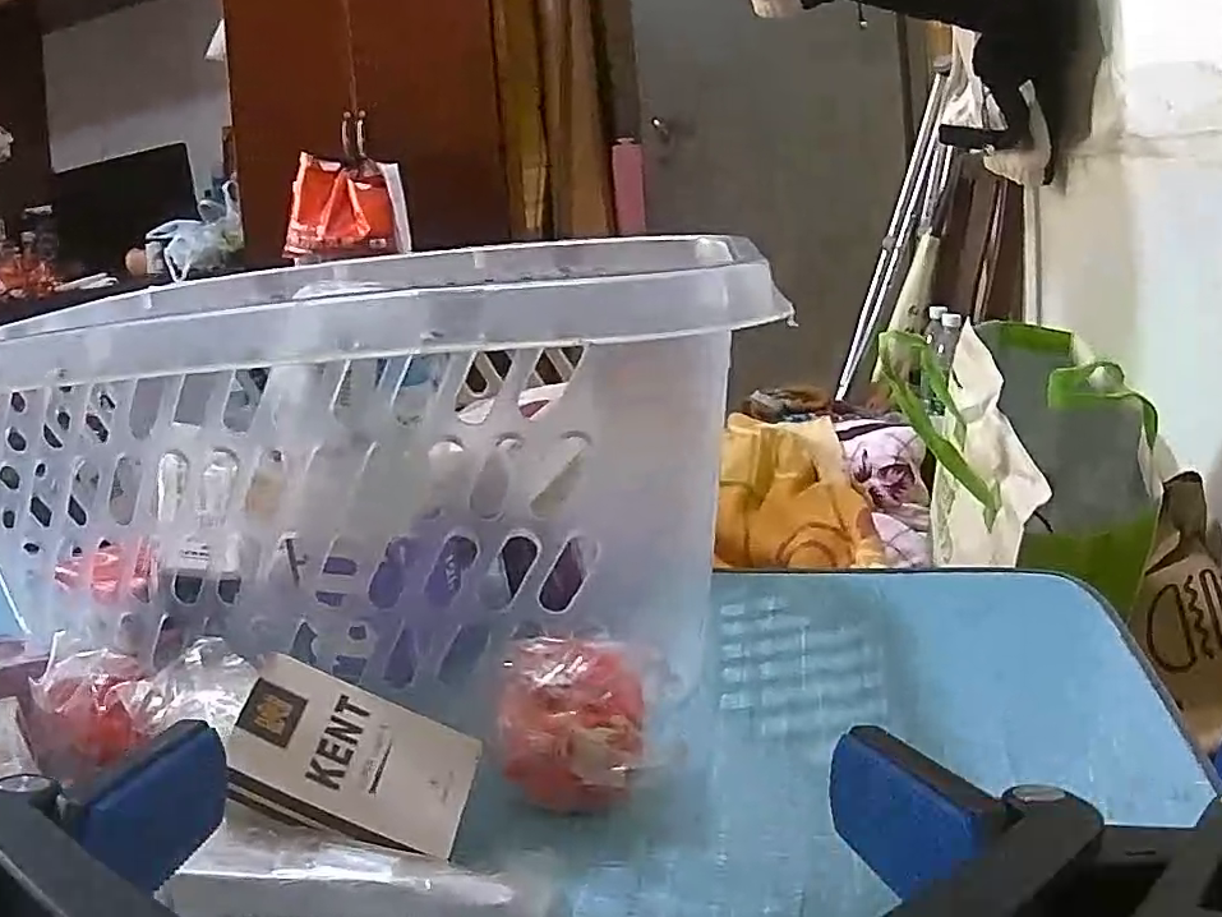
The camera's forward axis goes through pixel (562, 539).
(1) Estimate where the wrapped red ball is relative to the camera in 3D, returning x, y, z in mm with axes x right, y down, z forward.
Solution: (11, 52, 227)
